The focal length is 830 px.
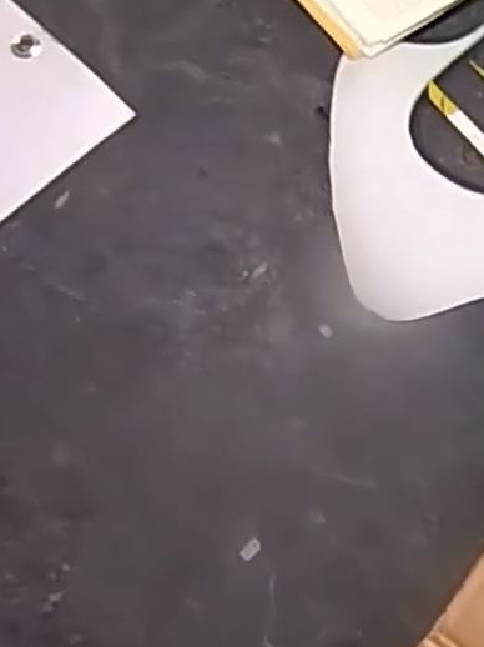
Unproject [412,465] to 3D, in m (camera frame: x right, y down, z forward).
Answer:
(0.084, 0.070, 0.404)

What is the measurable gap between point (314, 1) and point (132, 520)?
1.060 feet

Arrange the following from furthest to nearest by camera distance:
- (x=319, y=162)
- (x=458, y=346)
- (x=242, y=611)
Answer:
(x=319, y=162) > (x=458, y=346) > (x=242, y=611)

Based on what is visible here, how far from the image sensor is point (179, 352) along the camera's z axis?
1.402 ft

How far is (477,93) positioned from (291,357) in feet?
0.663

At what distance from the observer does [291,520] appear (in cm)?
39.7

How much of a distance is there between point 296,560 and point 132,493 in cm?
8.3

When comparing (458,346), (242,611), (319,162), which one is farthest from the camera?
(319,162)

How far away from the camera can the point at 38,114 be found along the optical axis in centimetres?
47.9

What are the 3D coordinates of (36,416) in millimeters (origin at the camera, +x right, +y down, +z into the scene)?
(-99, 46, 420)

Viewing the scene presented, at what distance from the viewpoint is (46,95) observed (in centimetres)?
48.4

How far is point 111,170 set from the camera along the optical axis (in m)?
0.466

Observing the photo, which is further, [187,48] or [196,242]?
[187,48]

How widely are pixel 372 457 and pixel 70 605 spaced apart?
0.155 meters

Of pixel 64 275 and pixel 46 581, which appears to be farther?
pixel 64 275

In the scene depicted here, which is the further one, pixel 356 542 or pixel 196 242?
pixel 196 242

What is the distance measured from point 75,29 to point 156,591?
0.323m

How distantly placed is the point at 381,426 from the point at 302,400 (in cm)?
4.2

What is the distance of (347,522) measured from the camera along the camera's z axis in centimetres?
39.6

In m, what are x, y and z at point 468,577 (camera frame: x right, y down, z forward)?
(0.105, 0.118, 0.376)

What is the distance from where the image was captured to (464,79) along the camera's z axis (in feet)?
1.613

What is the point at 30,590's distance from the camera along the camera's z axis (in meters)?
0.390

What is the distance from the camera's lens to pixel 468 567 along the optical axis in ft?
1.244
